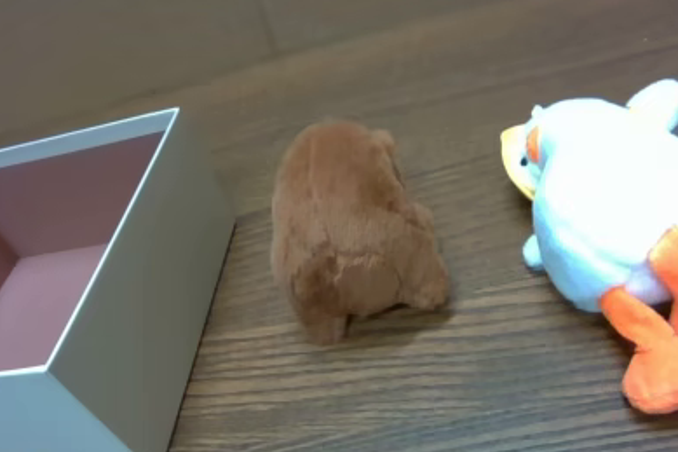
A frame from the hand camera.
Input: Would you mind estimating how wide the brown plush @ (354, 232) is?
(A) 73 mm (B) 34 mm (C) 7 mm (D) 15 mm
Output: A
